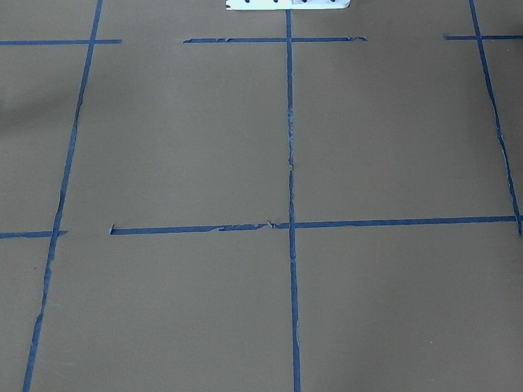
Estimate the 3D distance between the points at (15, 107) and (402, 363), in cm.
83.1
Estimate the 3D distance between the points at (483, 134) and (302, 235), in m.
0.398
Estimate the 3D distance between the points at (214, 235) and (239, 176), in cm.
11.7
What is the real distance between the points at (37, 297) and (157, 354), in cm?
21.8
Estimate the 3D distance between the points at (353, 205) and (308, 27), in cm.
40.5
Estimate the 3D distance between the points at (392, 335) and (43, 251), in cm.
59.0
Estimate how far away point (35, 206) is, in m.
0.831
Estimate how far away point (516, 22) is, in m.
1.045
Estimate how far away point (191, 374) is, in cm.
73.2
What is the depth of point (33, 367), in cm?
72.8
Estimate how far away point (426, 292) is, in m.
0.799
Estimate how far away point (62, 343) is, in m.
0.746
